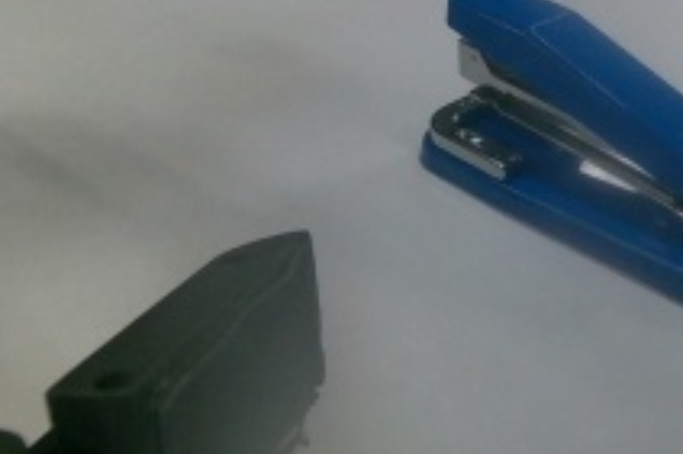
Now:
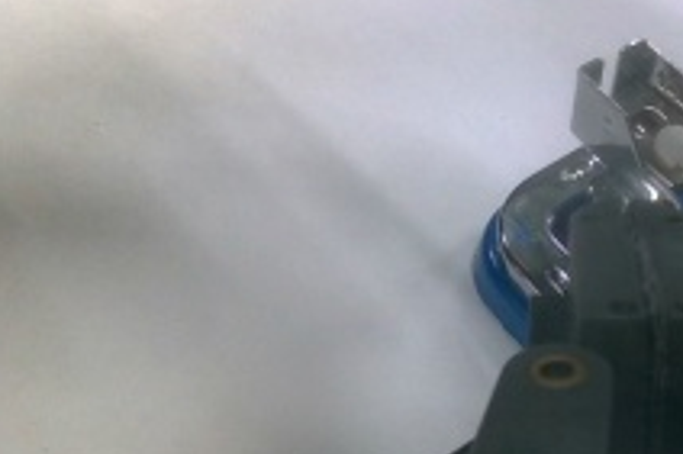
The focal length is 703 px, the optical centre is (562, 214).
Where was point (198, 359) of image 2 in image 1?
[282, 202]
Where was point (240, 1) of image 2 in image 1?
[267, 76]
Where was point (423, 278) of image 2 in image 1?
[393, 165]
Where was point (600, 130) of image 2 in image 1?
[471, 70]
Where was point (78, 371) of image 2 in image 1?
[221, 213]
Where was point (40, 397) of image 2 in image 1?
[204, 223]
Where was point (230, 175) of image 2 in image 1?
[281, 141]
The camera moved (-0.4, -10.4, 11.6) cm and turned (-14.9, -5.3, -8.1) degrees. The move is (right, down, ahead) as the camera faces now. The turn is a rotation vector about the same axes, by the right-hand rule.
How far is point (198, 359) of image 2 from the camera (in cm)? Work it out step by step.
Match in image 1: (282, 202)
Lens distortion: small
With the camera's turn undone = (282, 202) rotated by (14.9, 5.3, 8.1) degrees = (362, -18)
Shift in y = -18 − 359 = -377 px
Pixels from centre = -18 − 214 = -232 px
Depth = (focal length × move down − pixels from centre × move ahead) ÷ shift = (703 × (-10.4) − (-232) × 11.6) ÷ (-377) = (-7311.2 − (-2691.2)) ÷ (-377) = -4620 ÷ (-377) = 12.3 cm
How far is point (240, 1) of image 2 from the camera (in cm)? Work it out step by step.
Match in image 1: (267, 76)
Lens distortion: small
With the camera's turn undone = (267, 76) rotated by (14.9, 5.3, 8.1) degrees = (353, -160)
Shift in y = -160 − 1 = -161 px
Pixels from centre = -160 − 214 = -374 px
Depth = (focal length × move down − pixels from centre × move ahead) ÷ shift = (703 × (-10.4) − (-374) × 11.6) ÷ (-161) = (-7311.2 − (-4338.4)) ÷ (-161) = -2972.8 ÷ (-161) = 18.5 cm
